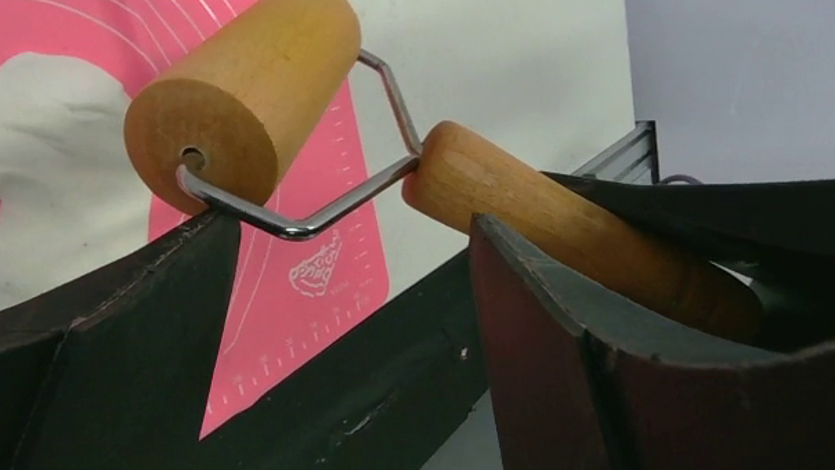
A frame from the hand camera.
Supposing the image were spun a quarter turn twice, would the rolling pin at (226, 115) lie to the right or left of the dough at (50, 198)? left
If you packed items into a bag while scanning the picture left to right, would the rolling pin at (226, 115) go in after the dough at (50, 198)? yes
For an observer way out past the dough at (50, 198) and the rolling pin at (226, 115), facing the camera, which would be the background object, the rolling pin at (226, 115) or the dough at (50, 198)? the rolling pin
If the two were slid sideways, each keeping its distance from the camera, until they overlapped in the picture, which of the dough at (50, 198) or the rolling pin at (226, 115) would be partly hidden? the dough
